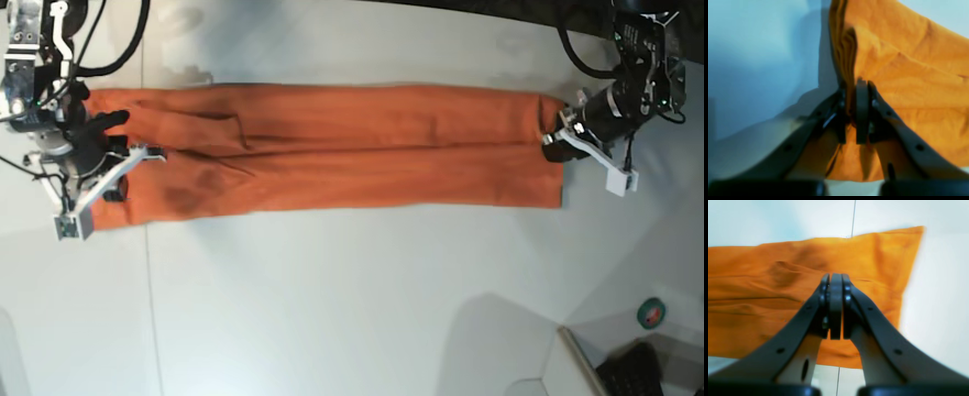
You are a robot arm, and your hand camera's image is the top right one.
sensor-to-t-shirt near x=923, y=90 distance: 148mm
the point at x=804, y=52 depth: 129mm
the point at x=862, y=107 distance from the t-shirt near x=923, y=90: 93mm
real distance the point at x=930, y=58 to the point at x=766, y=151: 185mm
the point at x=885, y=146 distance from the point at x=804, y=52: 98mm
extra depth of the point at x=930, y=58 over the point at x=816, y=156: 79mm
